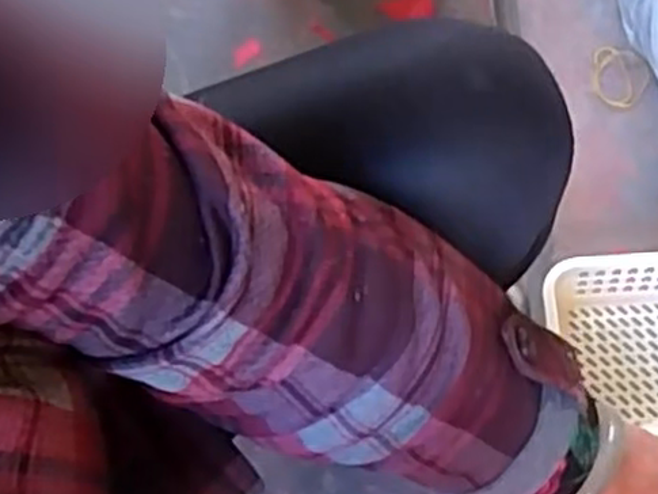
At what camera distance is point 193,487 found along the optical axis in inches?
17.81

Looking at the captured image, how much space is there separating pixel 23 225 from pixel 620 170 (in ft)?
1.701

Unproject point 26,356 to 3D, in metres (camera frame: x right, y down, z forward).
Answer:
(-0.089, 0.032, 0.279)

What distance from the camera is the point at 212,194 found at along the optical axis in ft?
0.961

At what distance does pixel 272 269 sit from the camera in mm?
312

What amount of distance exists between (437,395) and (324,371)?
0.216ft

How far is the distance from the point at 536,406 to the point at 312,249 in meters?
0.161

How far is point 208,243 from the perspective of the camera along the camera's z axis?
29.4cm

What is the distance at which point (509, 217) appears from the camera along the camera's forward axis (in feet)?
1.401

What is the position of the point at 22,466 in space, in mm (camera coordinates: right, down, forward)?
(-82, 58, 257)

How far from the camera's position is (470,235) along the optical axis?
0.439 meters

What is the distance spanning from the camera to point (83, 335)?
28.6cm

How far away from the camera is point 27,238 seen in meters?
0.241

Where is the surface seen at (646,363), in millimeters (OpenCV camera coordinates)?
(224, 81, 603)

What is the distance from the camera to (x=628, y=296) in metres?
0.614
